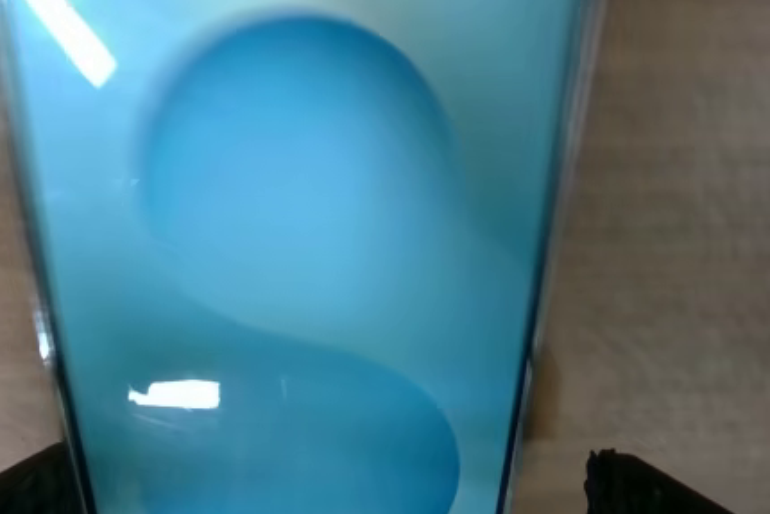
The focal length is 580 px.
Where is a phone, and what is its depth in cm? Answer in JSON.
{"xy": [292, 110], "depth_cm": 7.7}
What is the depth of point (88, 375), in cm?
9.0
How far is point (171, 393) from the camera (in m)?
0.091
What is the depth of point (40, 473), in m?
0.080
